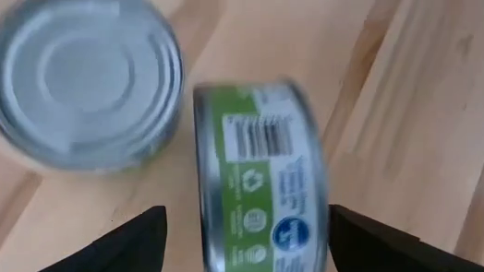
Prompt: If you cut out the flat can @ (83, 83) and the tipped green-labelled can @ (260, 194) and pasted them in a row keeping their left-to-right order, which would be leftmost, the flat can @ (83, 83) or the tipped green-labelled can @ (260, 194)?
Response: The flat can.

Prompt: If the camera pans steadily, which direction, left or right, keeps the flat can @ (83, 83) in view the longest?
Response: Left.

